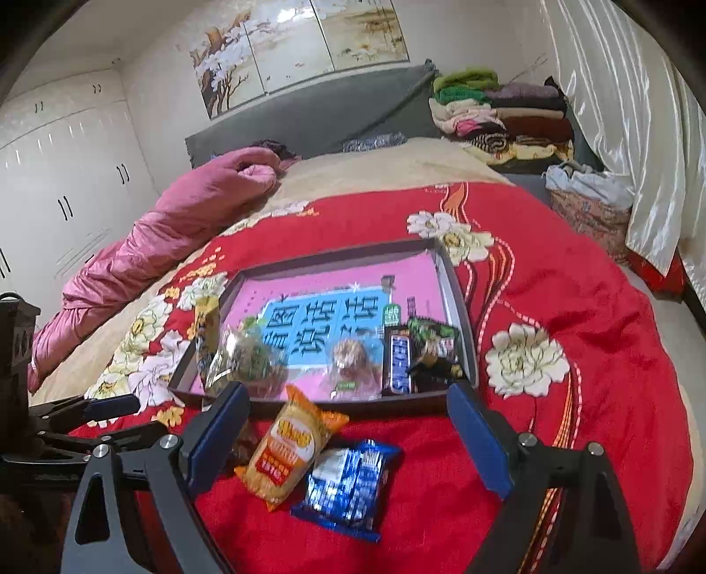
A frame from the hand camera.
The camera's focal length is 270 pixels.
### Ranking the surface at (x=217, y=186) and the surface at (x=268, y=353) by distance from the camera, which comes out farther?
surface at (x=217, y=186)

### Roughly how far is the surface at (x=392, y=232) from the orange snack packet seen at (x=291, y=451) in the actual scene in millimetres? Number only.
376

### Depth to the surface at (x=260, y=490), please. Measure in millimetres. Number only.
162

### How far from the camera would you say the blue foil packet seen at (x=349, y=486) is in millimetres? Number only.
151

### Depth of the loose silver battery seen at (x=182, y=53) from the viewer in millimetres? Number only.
Not in this picture

